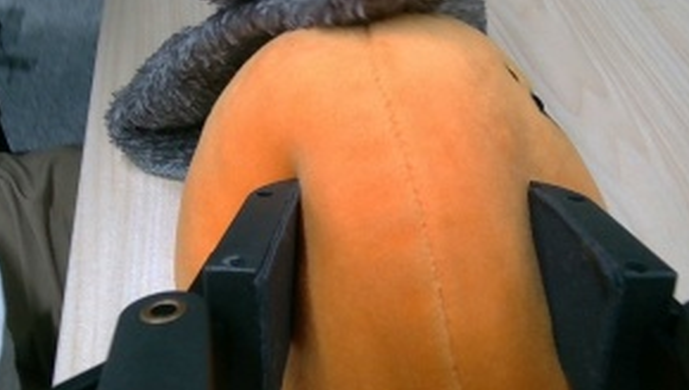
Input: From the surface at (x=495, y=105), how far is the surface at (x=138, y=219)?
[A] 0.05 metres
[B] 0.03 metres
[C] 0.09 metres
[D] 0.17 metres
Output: D
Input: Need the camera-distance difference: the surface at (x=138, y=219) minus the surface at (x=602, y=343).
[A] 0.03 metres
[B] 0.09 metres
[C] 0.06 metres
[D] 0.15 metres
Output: D
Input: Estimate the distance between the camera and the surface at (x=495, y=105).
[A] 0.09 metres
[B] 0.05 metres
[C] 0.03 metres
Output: A
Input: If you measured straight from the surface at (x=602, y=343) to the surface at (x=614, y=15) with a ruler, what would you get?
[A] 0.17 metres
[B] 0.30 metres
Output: B
